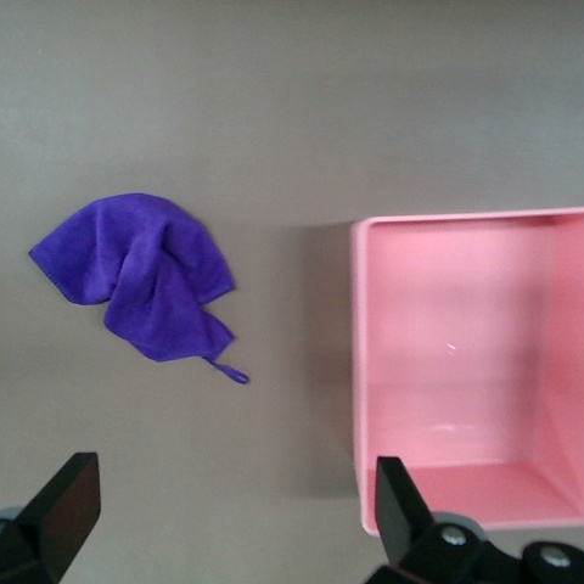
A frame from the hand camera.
In the wrist camera image, pointing straight at the purple cloth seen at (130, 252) requires the gripper to move up.
Projected onto the approach axis, the distance from the fingertips to the purple cloth comes to 33.5 cm.
Measured sideways from the fingers, the position of the pink bin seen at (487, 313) is 25.7 cm to the right.
The approach depth from the fingertips to the pink bin is about 36.7 cm.
